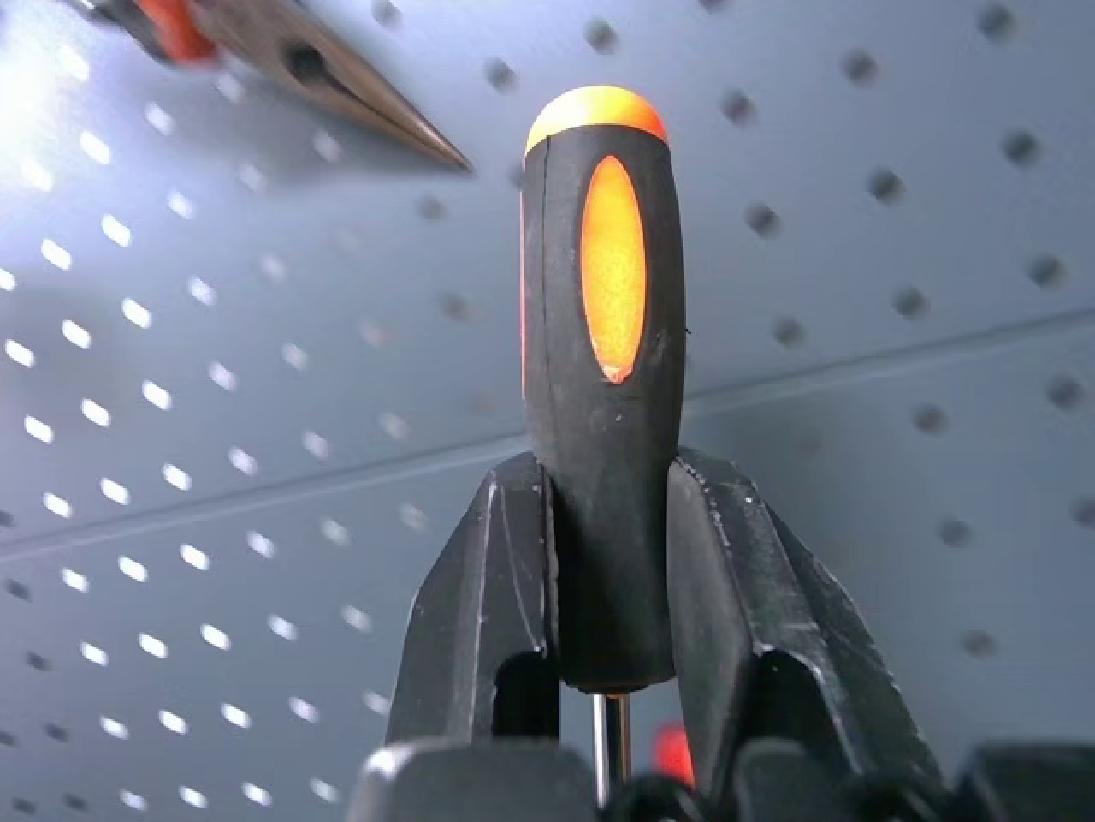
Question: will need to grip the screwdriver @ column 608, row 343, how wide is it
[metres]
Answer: 0.019 metres

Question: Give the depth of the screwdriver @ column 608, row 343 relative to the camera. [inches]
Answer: 3.4 inches

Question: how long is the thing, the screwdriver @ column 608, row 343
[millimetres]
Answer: 95 millimetres

